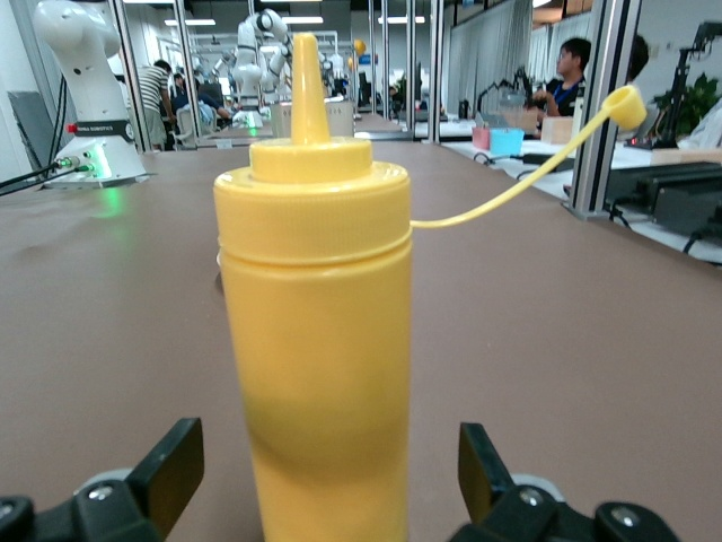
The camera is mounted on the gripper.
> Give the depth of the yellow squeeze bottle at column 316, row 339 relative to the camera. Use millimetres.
Around 122mm
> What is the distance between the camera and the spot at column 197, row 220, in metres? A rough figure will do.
Around 0.72m
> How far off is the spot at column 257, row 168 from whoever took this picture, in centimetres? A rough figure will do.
Around 12cm
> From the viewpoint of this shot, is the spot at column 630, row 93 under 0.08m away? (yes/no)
No
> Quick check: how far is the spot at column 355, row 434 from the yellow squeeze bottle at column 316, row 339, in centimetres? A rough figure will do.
Around 4cm
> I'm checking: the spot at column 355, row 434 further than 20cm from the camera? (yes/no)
No
